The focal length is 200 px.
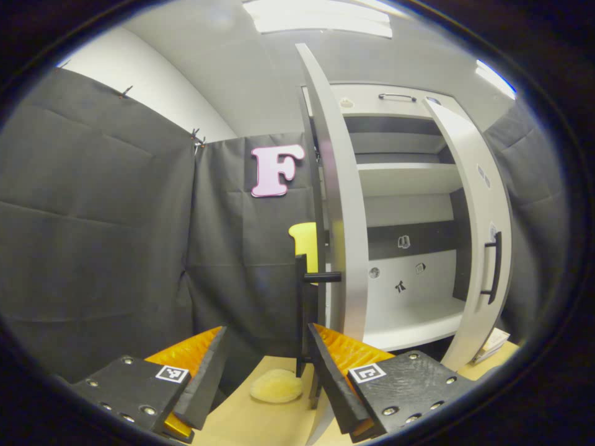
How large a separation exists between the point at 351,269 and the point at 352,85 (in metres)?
0.546

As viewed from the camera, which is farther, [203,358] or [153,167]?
[153,167]

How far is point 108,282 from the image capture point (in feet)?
1.306

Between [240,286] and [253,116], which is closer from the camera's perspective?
[240,286]

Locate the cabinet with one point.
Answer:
[406,186]

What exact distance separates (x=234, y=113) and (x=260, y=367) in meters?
3.185

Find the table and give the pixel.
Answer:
(258, 424)

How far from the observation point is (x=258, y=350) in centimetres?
75.3

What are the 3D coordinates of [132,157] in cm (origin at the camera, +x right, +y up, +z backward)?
(-67.1, 32.2, -57.0)

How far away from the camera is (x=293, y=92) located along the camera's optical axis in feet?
6.688

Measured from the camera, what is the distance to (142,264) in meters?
0.572

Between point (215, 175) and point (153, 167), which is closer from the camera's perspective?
point (153, 167)

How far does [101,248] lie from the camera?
0.403 metres

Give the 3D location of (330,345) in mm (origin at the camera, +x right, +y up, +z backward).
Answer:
(24, -89, -105)

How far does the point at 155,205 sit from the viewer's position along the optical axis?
2.260ft

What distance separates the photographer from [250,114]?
8.051 ft

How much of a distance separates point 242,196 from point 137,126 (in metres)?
0.672

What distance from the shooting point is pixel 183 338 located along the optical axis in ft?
2.105

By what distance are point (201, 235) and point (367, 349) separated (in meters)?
0.918
